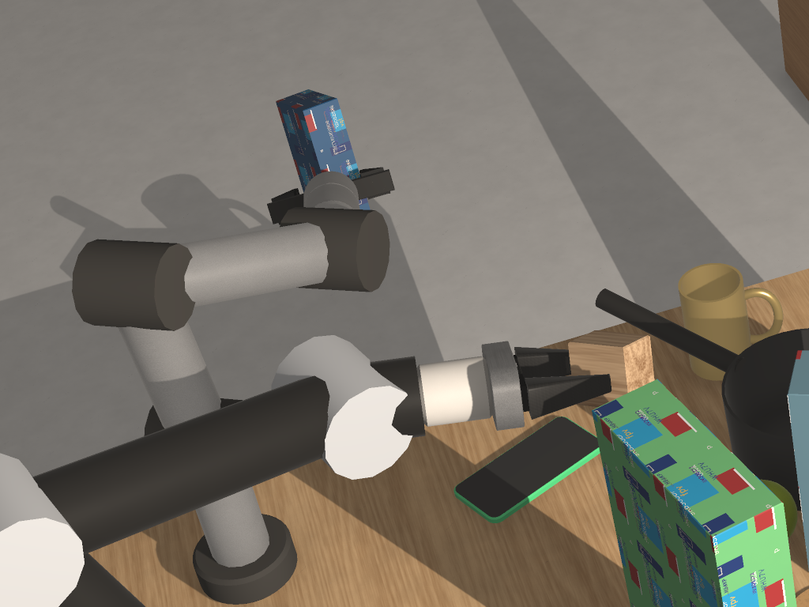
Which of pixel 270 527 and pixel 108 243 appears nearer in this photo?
pixel 108 243

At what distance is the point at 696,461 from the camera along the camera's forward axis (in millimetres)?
1617

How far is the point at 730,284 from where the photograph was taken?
2143 mm

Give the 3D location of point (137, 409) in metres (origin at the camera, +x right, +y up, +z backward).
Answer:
(-0.464, -0.185, -3.510)

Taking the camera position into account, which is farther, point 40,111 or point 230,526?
point 40,111

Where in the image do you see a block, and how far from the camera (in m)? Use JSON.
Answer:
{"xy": [613, 360], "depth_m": 1.787}

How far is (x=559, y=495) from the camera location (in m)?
2.060

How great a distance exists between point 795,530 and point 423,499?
0.388 m

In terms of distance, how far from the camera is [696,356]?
2.051 metres

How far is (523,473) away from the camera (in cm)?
208.6

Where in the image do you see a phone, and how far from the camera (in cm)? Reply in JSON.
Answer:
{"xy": [528, 469], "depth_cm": 208.8}

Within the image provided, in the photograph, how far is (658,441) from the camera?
1.646 meters

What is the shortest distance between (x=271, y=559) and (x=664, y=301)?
1559mm

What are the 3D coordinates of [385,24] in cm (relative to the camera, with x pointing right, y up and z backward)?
(-4.2, 61.1, -443.0)

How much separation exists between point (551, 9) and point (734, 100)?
1.943 feet

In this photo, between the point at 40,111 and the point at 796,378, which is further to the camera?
the point at 40,111

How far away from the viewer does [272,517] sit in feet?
6.797

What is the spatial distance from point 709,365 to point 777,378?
0.093 m

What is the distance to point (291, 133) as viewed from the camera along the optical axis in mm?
2211
